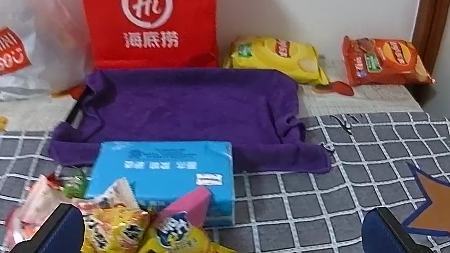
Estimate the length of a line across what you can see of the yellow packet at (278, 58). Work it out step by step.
True size: about 17.1 cm
Edges: (231, 48), (321, 67)
Size in pixels = sqrt((321 - 231)^2 + (67 - 48)^2) = 92 px
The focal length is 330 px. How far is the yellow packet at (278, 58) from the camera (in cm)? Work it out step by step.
Distance = focal length * true size / size in pixels = 330 * 17.1 / 92 = 61.3 cm
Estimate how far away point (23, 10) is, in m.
0.45
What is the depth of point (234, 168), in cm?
41.2
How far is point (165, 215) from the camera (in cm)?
29.3
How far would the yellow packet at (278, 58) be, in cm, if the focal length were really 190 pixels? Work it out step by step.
Distance = focal length * true size / size in pixels = 190 * 17.1 / 92 = 35.3 cm
